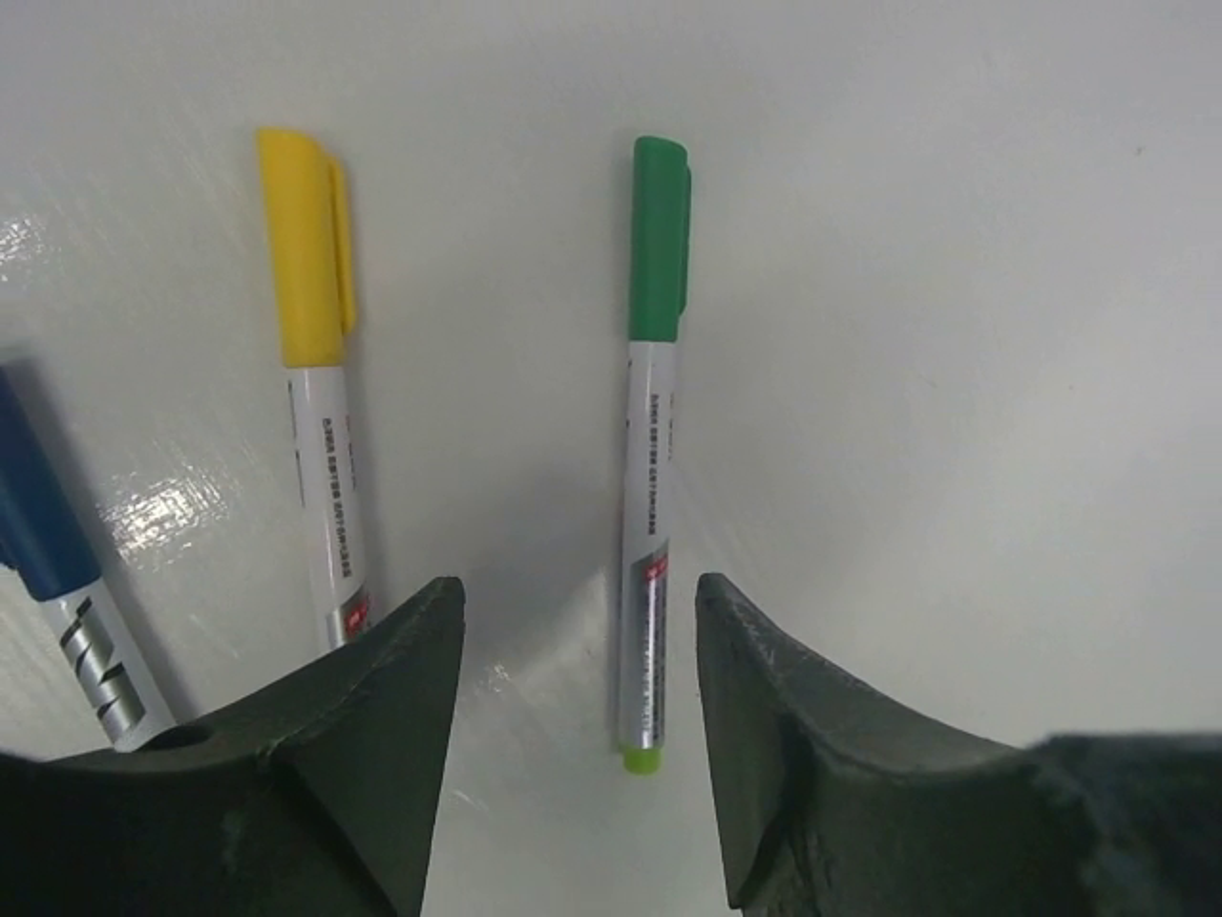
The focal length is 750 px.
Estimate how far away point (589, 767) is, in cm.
17.6
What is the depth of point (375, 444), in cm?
14.9
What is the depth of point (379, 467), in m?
0.150
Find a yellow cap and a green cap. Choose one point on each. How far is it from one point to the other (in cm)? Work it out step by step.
Yellow cap: pixel (302, 180), depth ≈ 13.1 cm
Green cap: pixel (659, 161), depth ≈ 15.4 cm
Difference in the image plane ≈ 6.6 cm
Depth difference = 15.4 − 13.1 = 2.3 cm
Straight-line distance = √(difference in the image plane² + depth difference²) = √(6.6² + 2.3²) = 7.0 cm
